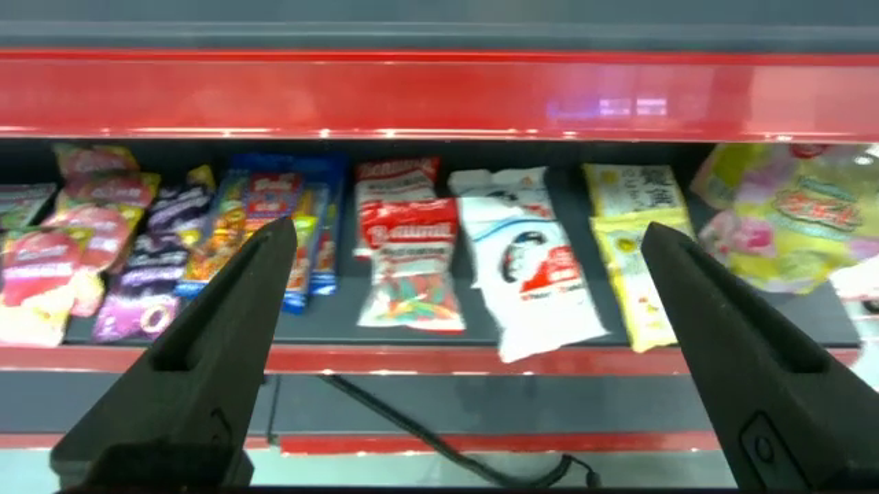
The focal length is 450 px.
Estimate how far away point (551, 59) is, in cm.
20.0
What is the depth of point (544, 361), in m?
0.548
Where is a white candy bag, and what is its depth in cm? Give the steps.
Location: (526, 268)
Edges: (474, 271), (567, 240)
Apparent size = sqrt((567 - 474)**2 + (271 - 240)**2) = 98 px
Physical size ~ 11.8 cm
Depth = focal length * physical size / apparent size = 450 * 11.8 / 98 = 54.2 cm
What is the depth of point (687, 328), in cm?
10.6
